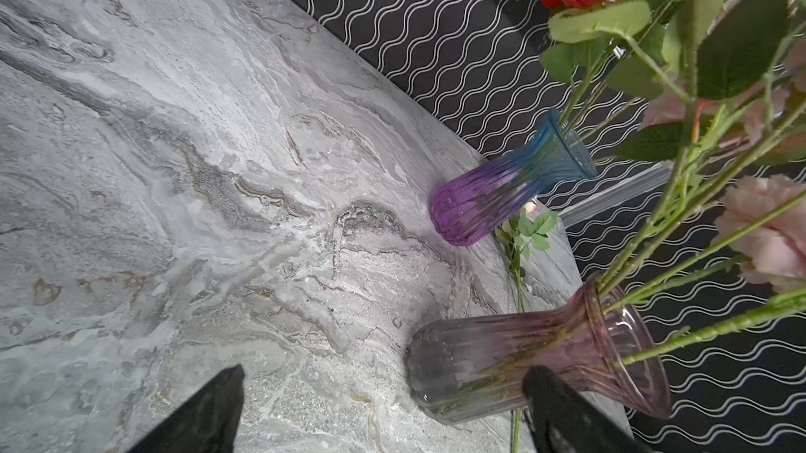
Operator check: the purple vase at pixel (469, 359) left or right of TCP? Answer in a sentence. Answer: Pretty sure it's right.
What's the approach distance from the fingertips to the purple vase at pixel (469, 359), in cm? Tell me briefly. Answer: Around 13.8 cm forward.
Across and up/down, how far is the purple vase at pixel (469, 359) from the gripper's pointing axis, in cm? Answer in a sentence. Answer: Move 7.9 cm right and 15.4 cm down.
